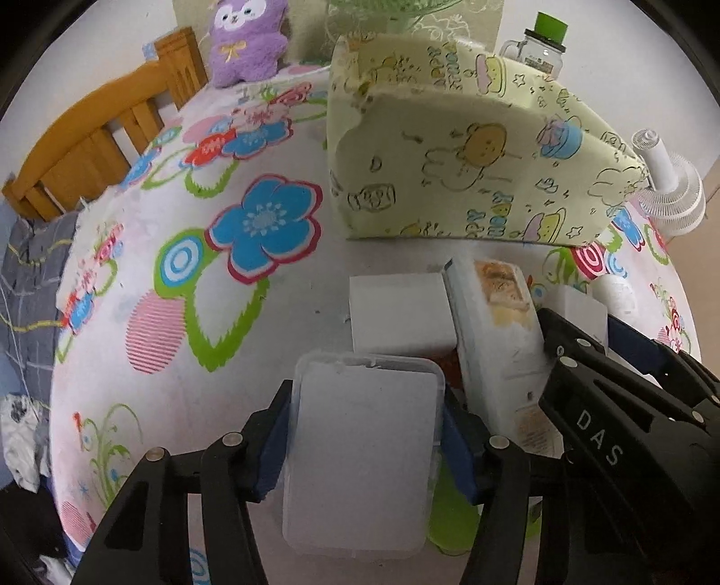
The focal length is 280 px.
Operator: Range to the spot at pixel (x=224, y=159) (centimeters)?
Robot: 20.4 centimeters.
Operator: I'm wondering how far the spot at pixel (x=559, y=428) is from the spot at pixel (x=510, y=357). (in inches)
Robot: 1.7 inches.
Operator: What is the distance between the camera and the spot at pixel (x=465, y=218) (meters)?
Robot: 0.141 meters.
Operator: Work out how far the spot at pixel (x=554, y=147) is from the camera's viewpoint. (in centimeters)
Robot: 8.5 centimeters.
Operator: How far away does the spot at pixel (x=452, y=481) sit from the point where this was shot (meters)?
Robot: 0.107 meters.
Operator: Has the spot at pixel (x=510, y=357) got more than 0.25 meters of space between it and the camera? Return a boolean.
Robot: False
